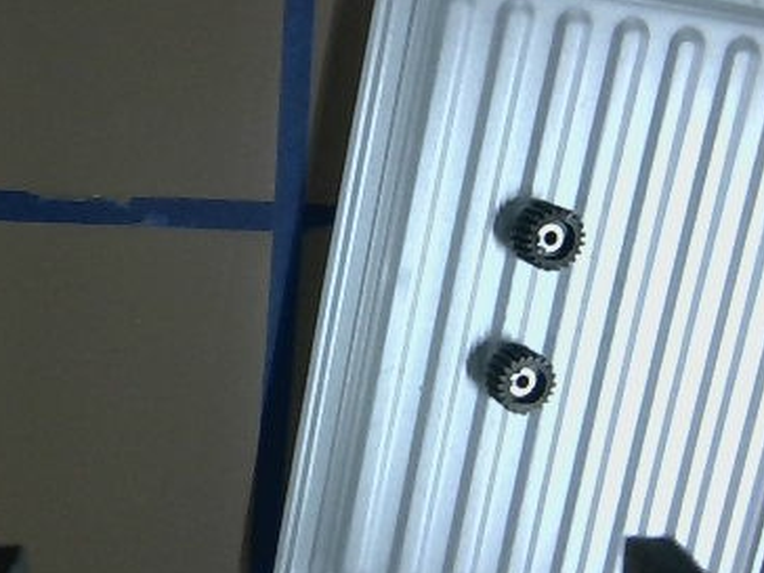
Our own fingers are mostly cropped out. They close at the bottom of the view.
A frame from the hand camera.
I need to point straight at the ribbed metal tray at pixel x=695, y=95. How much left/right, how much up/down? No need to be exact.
right: 5 inches, then up: 3 inches
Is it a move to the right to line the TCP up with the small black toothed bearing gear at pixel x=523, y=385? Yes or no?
yes
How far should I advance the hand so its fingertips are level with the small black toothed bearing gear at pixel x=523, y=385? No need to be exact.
7 inches
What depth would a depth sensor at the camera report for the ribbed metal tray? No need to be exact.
13 inches
